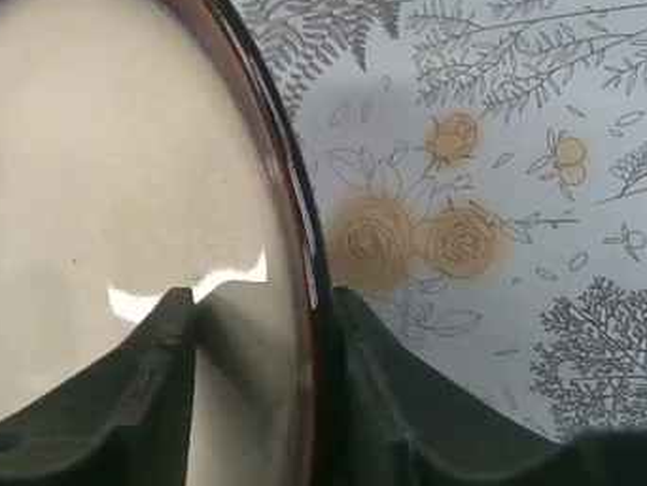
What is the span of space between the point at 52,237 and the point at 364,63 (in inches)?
6.63

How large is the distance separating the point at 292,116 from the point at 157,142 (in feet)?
0.592

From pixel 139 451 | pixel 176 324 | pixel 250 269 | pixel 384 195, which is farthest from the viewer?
pixel 384 195

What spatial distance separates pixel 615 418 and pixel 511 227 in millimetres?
72

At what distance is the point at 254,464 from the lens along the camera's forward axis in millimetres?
138

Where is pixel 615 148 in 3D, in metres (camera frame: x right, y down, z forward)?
(0.096, -0.031, 0.250)

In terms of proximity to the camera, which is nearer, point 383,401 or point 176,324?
point 383,401

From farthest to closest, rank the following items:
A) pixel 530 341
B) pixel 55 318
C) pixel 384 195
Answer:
pixel 384 195 → pixel 530 341 → pixel 55 318

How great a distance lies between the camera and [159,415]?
86mm

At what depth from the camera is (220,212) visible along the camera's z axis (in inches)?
5.70

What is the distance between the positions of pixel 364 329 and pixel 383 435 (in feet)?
0.123

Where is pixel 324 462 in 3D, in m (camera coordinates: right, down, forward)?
(0.000, 0.034, 0.116)

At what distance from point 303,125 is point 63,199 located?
0.164 m

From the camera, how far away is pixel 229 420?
0.469 feet

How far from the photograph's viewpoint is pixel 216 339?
145 millimetres

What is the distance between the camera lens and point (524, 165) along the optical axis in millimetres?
269

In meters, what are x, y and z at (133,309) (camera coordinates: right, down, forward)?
(-0.043, 0.015, 0.165)

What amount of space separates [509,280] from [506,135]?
53 millimetres

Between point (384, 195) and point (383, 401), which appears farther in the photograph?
point (384, 195)

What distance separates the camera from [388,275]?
30.4cm

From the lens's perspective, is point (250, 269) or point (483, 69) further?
point (483, 69)

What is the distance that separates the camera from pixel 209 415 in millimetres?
147

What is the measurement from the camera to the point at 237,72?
12.7cm
